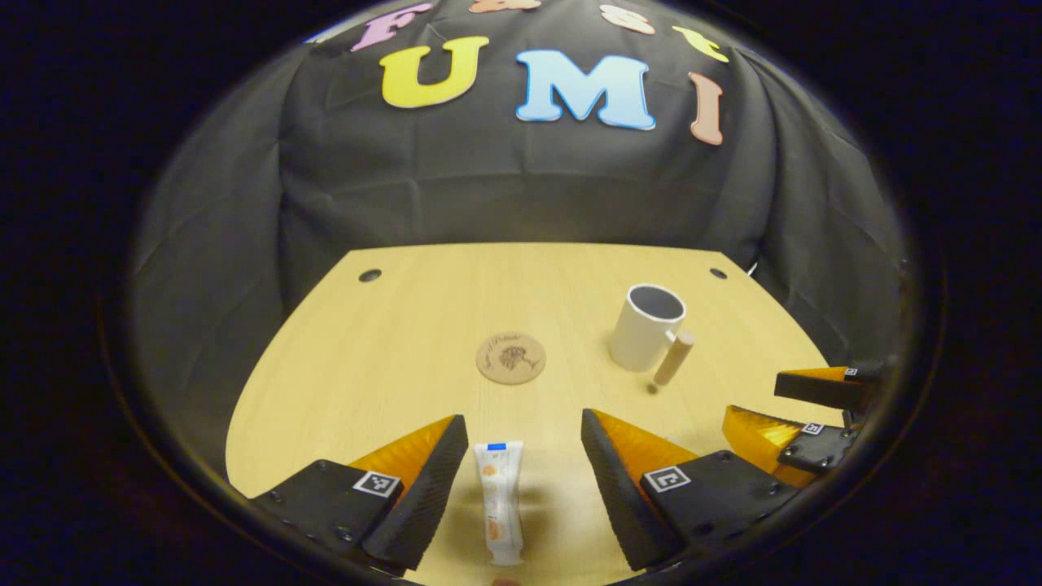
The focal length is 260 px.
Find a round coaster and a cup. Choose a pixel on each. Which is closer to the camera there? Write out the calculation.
Round coaster: at (511, 355), depth ~ 38.7 cm
Cup: at (645, 336), depth ~ 31.9 cm
Comparison: 31.9 < 38.7
Answer: cup
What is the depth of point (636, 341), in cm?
33.4
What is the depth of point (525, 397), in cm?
32.4
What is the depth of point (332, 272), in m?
0.60
